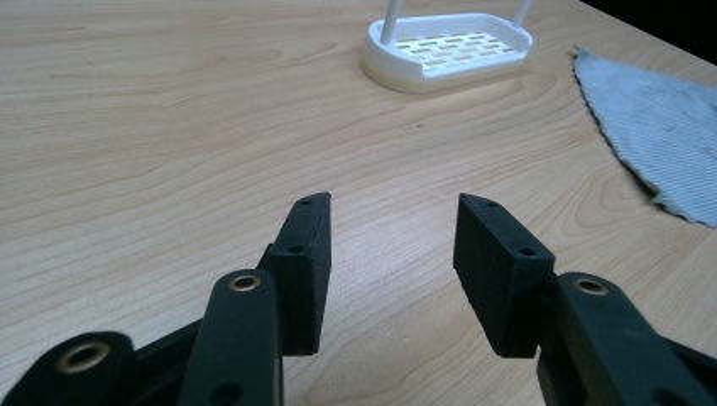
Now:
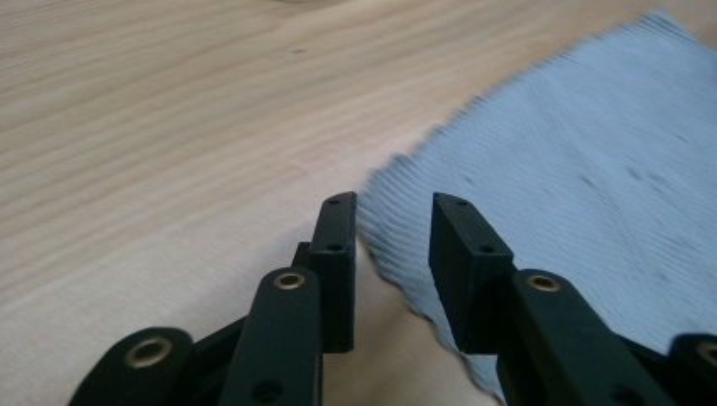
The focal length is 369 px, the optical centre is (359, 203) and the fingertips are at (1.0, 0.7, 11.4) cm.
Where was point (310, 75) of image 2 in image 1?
[431, 141]
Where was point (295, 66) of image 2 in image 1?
[420, 135]
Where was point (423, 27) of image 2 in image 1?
[496, 116]
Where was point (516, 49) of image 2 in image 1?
[560, 135]
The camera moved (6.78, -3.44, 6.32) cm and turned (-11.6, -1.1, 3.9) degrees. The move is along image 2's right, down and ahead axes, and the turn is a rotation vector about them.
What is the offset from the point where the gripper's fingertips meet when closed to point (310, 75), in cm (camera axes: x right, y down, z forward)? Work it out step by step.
Same point in image 1: (431, 141)
Lens distortion: small
Without the rotation = (431, 141) rotated by (11.6, 1.1, -3.9) degrees = (436, 55)
Parallax in x = 436 − 310 = 126 px
Pixels from centre = 436 − 359 = 77 px
Depth = (focal length × move right − pixels from centre × move ahead) / parallax = (369 × 6.78 − 77 × 6.32) / 126 = (2501.82 − 486.64) / 126 = 2015.18 / 126 = 16.0 cm
Right of the camera = (x − centre x) × depth / focal length = (310 − 359) × 16.0 / 369 = -2.1 cm
Down from the camera = (y − centre y) × depth / focal length = (75 − 203) × 16.0 / 369 = -5.6 cm
From the fingertips = (right, down, depth) − fingertips = (-2.1, -5.6, 16.0) − (1.0, 0.7, 11.4) = (-3.1, -6.3, 4.6) cm
Would the fingertips close on that exact spot? no
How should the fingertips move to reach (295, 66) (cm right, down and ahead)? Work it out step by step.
Same point in image 1: (420, 135)
Lens distortion: small
Without the rotation = (420, 135) rotated by (11.6, 1.1, -3.9) degrees = (424, 49)
Parallax in x = 424 − 295 = 129 px
Pixels from centre = 424 − 359 = 65 px
Depth = (focal length × move right − pixels from centre × move ahead) / parallax = (369 × 6.78 − 65 × 6.32) / 129 = (2501.82 − 410.8) / 129 = 2091.02 / 129 = 16.2 cm
Right of the camera = (x − centre x) × depth / focal length = (295 − 359) × 16.2 / 369 = -2.8 cm
Down from the camera = (y − centre y) × depth / focal length = (66 − 203) × 16.2 / 369 = -6.0 cm
From the fingertips = (right, down, depth) − fingertips = (-2.8, -6.0, 16.2) − (1.0, 0.7, 11.4) = (-3.8, -6.7, 4.8) cm
Would the fingertips close on that exact spot? no
